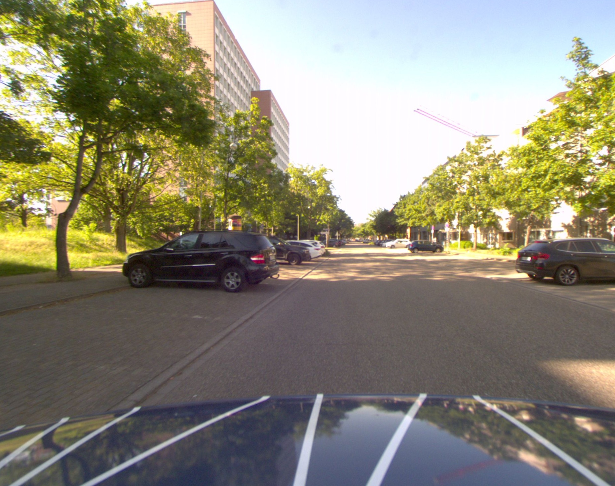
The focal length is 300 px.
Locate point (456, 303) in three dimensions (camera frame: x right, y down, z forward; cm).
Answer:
(382, 154, 759)

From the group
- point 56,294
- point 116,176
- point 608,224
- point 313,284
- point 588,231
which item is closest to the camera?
point 56,294

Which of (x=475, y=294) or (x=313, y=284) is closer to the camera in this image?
(x=475, y=294)

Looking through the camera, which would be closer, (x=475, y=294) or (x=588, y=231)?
(x=475, y=294)

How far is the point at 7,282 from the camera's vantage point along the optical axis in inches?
410

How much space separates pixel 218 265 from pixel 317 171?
69.6ft

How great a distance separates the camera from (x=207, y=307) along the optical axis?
7426 mm

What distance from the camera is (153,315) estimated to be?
6.51 meters

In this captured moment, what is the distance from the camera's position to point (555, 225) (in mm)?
26194

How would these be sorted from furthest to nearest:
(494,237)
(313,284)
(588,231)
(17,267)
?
1. (494,237)
2. (588,231)
3. (17,267)
4. (313,284)

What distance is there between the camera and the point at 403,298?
8381 mm

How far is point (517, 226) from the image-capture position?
32.4 m

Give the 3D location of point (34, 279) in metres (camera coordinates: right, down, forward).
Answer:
(-9.64, 1.28, 11.26)

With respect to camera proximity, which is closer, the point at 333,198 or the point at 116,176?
the point at 116,176

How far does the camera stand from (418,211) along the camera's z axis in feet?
157

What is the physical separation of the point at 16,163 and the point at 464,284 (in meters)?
14.2

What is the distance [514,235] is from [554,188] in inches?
982

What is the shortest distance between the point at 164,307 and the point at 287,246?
425 inches

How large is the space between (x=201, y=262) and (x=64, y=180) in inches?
648

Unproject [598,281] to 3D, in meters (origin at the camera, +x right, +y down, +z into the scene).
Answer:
(9.19, 1.20, 9.18)

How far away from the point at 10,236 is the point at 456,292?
914 inches

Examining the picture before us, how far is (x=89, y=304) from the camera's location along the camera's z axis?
762 cm

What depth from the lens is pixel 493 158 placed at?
2988 centimetres
